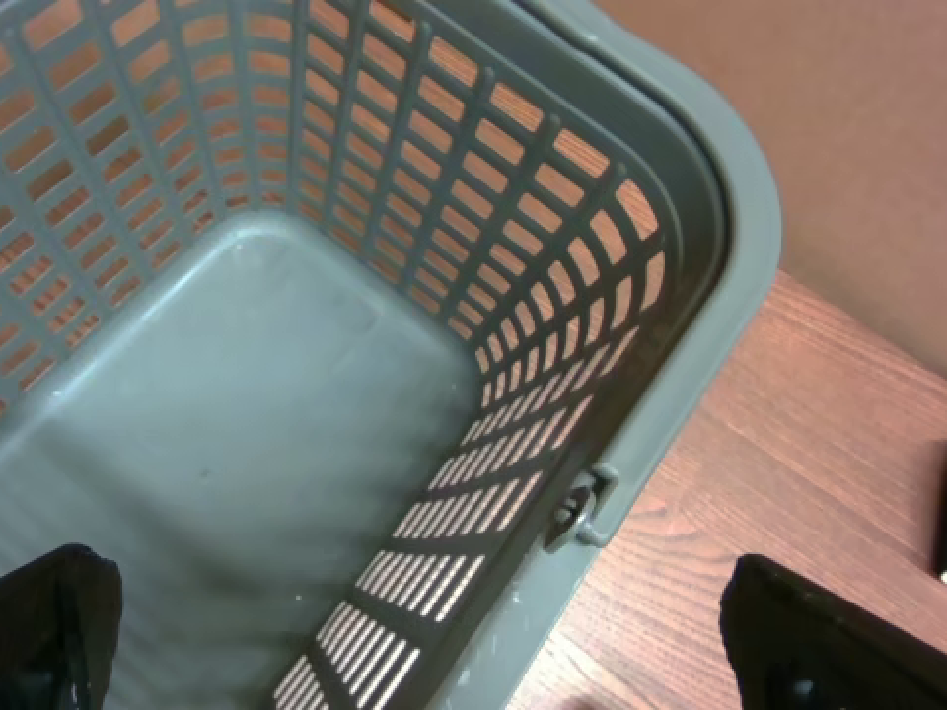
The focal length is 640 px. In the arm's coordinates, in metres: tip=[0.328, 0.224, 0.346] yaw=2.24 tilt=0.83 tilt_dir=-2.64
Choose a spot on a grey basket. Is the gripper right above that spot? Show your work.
Grey basket: pixel (103, 184)
Spot straight below the gripper: (318, 593)
Error right in the picture ≈ -0.132 m
Error up in the picture ≈ 0.205 m
Picture right, in the arm's axes = (cos(yaw), sin(yaw)) = (cos(2.24), sin(2.24)) = (-0.620, 0.784)
Picture up, in the arm's axes = (-sin(yaw), cos(yaw)) = (-0.784, -0.620)
Move = error right * picture right + error up * picture up = -0.132 * (-0.620, 0.784) + 0.205 * (-0.784, -0.620) = (-0.079, -0.231) m
Goal = tip + move = (0.328, 0.224) + (-0.079, -0.231) = (0.249, -0.007) m
Length of the move = sqrt((-0.079)^2 + (-0.231)^2) = 0.244 m
Lined up (within 0.02 m)? 0.244 >= 0.02, so no
